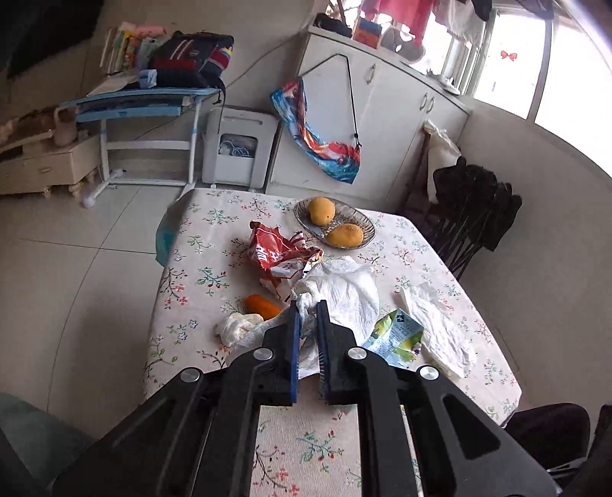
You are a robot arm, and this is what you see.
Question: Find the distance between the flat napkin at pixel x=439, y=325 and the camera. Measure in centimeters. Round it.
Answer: 29 cm

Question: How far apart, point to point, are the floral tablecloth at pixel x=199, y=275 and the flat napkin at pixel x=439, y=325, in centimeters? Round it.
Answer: 33 cm

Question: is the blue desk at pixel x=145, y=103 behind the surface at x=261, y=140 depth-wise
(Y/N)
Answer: N

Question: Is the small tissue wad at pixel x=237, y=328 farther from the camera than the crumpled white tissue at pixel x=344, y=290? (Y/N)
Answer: Y

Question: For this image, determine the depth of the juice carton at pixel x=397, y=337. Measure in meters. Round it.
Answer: 0.23 m

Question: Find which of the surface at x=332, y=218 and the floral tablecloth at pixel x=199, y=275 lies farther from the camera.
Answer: the surface at x=332, y=218

